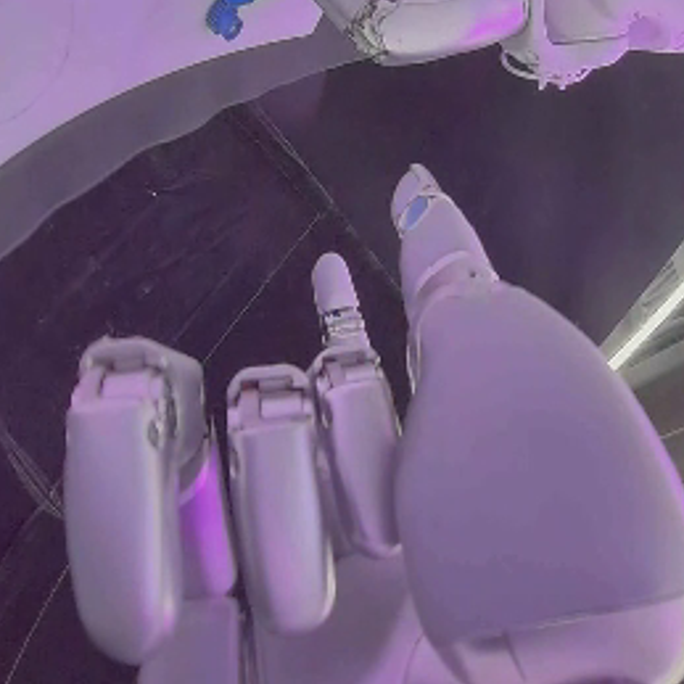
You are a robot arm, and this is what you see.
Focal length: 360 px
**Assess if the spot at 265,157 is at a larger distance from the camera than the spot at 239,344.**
yes

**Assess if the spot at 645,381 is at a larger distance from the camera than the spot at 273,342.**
yes

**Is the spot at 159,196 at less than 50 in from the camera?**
yes

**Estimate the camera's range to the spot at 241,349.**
31.0 in

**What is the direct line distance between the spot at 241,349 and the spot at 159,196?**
12.8 in

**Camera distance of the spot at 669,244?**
32.1 in

